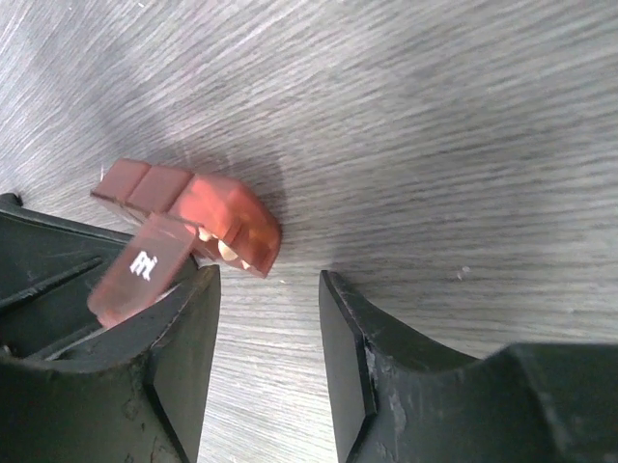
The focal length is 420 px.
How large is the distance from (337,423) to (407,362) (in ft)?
0.160

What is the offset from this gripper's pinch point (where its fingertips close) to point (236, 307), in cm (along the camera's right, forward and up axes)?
(-1.9, 4.7, -1.9)

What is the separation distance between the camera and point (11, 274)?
14.3cm

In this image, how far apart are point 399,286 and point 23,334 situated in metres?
0.132

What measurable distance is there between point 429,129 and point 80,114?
0.702 ft

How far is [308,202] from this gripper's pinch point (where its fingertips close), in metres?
0.032

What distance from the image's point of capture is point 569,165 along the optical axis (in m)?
0.099

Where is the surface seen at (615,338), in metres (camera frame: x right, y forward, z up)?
(0.071, 0.103, -0.025)

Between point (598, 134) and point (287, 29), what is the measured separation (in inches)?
3.58

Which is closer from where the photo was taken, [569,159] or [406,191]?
[569,159]

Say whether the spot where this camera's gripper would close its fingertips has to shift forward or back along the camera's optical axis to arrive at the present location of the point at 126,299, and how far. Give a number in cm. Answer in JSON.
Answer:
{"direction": "back", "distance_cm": 2.2}

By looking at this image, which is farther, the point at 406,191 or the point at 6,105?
the point at 6,105

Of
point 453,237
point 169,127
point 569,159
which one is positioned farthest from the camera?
point 169,127

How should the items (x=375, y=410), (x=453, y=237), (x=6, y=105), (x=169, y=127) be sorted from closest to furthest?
(x=375, y=410) < (x=453, y=237) < (x=169, y=127) < (x=6, y=105)

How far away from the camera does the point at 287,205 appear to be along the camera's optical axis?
15.6cm

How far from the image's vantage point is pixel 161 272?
128 millimetres

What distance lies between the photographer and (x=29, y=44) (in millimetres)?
257

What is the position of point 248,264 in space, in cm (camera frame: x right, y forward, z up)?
(-2.2, 14.6, -1.2)

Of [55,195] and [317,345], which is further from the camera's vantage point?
[55,195]

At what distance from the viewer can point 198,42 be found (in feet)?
0.526

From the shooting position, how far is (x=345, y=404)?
9.8 centimetres

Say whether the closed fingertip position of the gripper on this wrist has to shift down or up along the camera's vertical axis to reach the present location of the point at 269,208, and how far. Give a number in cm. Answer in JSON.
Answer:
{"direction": "up", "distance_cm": 2.6}

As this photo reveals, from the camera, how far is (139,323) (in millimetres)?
92

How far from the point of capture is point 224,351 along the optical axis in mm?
212

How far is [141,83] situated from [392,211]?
0.452 feet

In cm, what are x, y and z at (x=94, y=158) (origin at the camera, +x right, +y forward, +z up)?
(-13.2, 24.5, 4.5)
